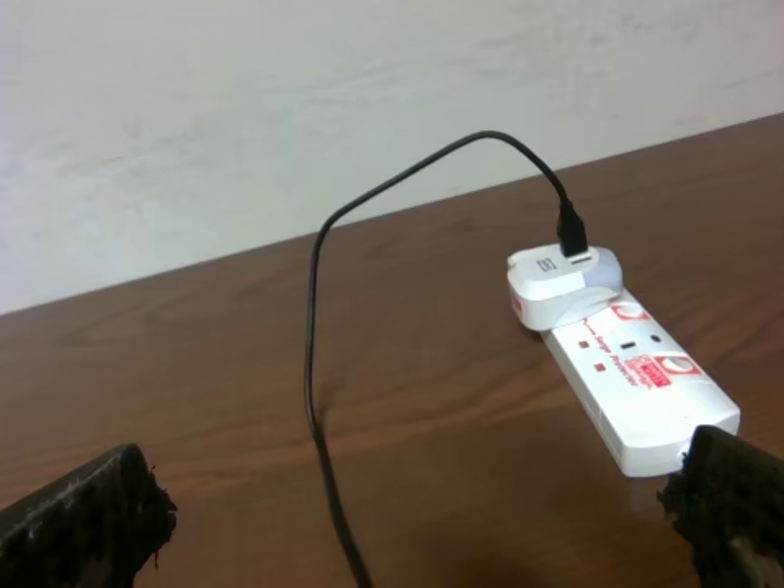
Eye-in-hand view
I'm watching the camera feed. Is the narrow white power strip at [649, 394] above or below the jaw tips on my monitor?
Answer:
above
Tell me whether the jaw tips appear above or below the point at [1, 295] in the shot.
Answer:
below
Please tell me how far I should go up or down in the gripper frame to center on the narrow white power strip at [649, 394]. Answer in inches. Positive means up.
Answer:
-3.7
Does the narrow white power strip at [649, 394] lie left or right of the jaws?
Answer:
right
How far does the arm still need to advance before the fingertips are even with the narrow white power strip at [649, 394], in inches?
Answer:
6.3
